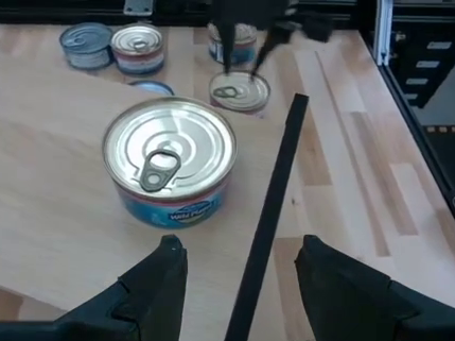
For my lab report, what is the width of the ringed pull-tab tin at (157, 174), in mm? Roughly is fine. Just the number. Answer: 20
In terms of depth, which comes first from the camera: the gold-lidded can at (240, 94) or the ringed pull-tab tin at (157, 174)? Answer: ringed pull-tab tin
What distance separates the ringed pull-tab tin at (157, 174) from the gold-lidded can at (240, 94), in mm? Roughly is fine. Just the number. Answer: 331
